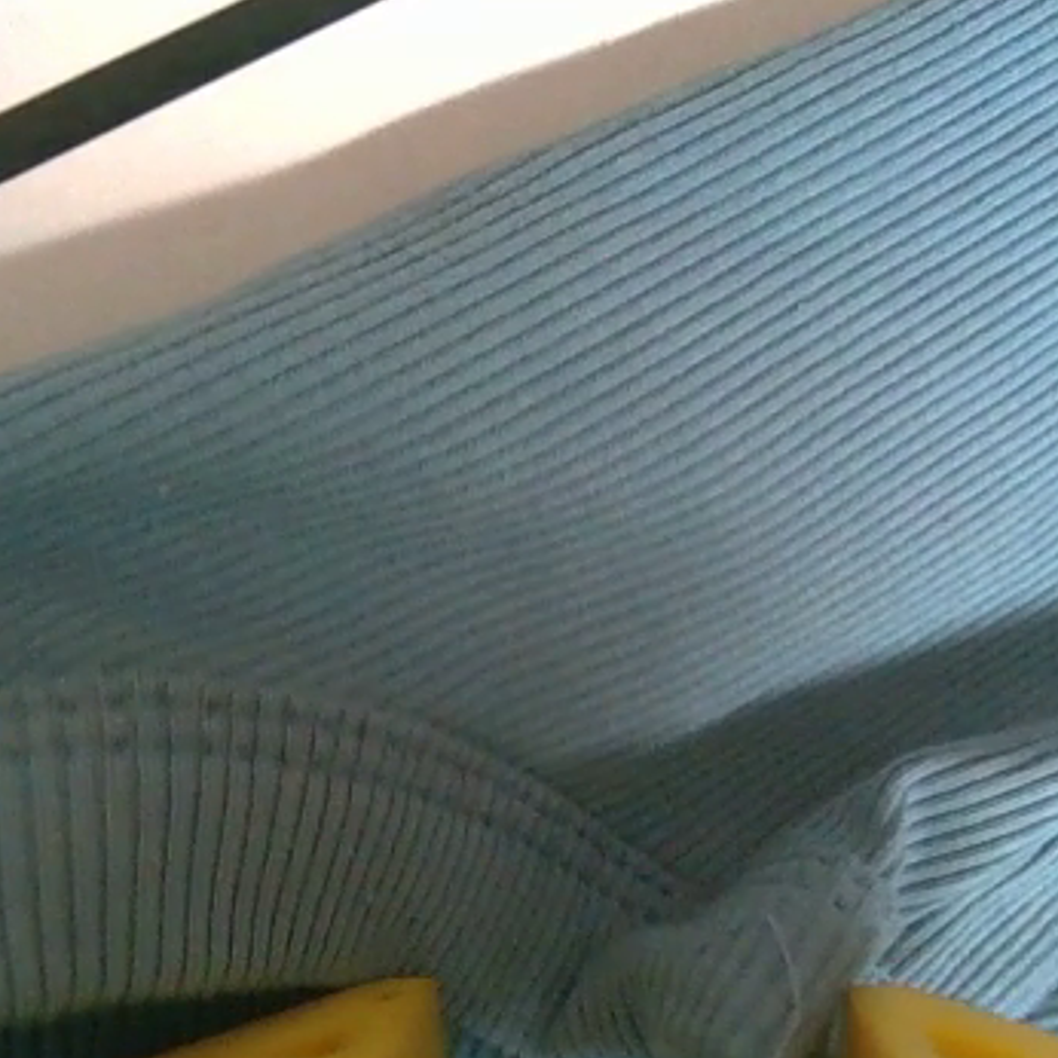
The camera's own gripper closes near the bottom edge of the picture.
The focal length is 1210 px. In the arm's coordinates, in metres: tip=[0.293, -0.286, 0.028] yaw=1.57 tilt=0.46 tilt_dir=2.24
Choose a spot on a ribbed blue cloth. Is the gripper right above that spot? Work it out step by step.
Ribbed blue cloth: pixel (955, 506)
Going straight down, the gripper lands at: (639, 1043)
Offset right in the image ~ 0.034 m
Offset up in the image ~ 0.039 m
Image right, in the arm's axes = (cos(yaw), sin(yaw)) = (cos(1.57), sin(1.57)) = (0.001, 1.000)
Image up, in the arm's axes = (-sin(yaw), cos(yaw)) = (-1.000, 0.001)
Move = offset right * image right + offset up * image up = 0.034 * (0.001, 1.000) + 0.039 * (-1.000, 0.001) = (-0.039, 0.034) m
Target = tip + move = (0.293, -0.286) + (-0.039, 0.034) = (0.254, -0.252) m
Length of the move = sqrt((-0.039)**2 + 0.034**2) = 0.052 m
Lined up (within 0.02 m)? 0.052 >= 0.02, so no
